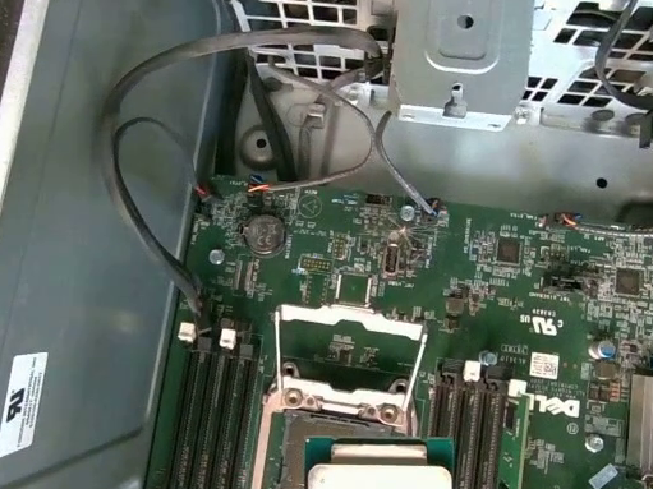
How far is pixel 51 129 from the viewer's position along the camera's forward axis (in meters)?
0.15

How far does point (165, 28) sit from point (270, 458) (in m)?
0.20

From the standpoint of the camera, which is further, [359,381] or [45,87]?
[359,381]

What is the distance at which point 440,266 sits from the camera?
255 millimetres

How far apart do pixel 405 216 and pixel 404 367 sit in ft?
0.25

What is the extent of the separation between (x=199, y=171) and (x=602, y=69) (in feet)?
0.63

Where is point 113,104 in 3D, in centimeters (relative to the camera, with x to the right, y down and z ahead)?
(-7.2, -4.8, 17.2)

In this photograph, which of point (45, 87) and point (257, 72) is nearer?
point (45, 87)

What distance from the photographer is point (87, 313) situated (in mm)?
179

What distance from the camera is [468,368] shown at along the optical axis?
0.23 metres

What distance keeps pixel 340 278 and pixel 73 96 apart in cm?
14.6

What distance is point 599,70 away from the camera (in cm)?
21.7

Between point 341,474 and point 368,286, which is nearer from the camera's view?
point 341,474

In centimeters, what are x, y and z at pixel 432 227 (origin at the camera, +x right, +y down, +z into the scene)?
(5.3, -0.8, 25.8)

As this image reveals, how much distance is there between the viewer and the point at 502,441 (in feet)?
0.75

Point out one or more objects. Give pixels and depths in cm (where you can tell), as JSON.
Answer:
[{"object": "circuit board", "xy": [520, 280], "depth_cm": 25.1}, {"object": "cover", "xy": [346, 319]}]

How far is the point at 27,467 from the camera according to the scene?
0.505ft

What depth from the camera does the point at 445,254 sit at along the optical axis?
0.840 feet
